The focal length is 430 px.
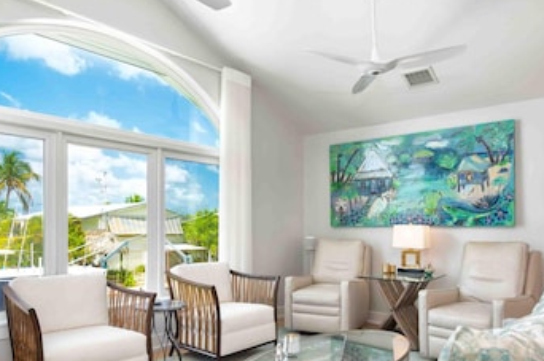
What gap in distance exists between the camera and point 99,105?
395 cm

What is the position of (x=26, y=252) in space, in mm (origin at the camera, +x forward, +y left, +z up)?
(3408, 1893, -573)

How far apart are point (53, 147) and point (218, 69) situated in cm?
186

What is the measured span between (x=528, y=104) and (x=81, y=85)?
4.09 metres

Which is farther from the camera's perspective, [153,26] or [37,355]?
[153,26]

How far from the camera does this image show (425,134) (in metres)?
4.65

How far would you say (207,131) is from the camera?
187 inches

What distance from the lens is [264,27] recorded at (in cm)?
417

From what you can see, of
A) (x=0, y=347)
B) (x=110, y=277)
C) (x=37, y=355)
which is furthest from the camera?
(x=110, y=277)

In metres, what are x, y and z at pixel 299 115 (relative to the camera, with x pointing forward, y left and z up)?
(5.41, -0.36, 0.78)

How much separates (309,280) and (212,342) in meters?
1.66

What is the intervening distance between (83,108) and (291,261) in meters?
2.92

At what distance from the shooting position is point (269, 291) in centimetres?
391

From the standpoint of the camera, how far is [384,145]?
496 centimetres

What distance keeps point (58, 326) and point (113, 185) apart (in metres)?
1.42

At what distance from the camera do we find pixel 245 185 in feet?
15.2

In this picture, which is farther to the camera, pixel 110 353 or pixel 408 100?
pixel 408 100

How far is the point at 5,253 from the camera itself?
3.31 metres

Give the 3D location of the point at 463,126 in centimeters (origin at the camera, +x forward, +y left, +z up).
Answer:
(442, -199, 54)

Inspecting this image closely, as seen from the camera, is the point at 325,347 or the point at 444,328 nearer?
the point at 325,347

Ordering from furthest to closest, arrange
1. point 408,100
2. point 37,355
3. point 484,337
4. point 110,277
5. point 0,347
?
point 408,100
point 110,277
point 0,347
point 37,355
point 484,337

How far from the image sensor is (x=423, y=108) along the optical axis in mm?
4612

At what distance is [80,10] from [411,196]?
11.6ft
